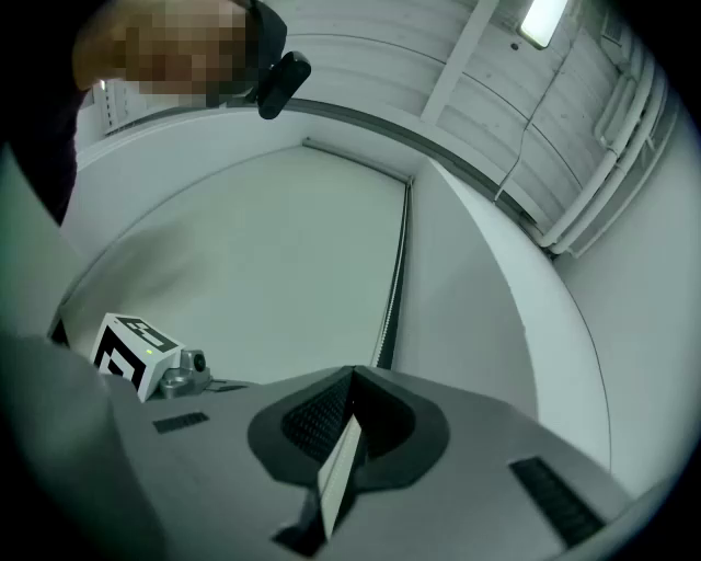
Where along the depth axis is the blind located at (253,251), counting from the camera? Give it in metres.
0.343 m
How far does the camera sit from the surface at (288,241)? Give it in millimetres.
391 mm
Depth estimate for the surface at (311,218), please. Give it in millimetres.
470 mm
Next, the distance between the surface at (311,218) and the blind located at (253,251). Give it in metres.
0.202 m
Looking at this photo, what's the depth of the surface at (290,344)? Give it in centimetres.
26.2 cm
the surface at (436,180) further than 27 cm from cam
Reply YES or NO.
YES
